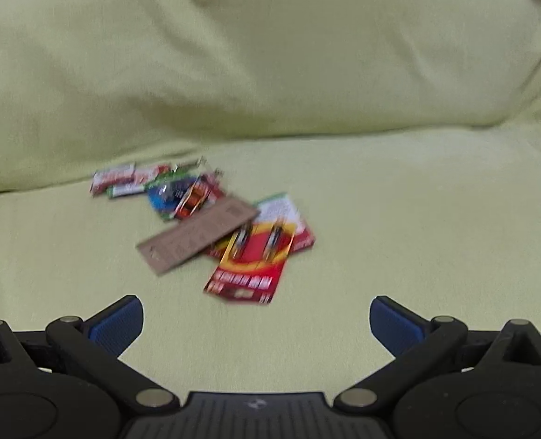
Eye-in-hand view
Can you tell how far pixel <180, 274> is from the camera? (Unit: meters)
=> 0.362m
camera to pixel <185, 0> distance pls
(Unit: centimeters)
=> 50.3cm
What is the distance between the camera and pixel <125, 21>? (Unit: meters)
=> 0.492m
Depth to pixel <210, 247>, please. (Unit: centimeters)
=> 39.6cm
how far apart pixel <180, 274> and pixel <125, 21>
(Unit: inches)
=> 17.4in
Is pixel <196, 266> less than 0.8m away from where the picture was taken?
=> Yes
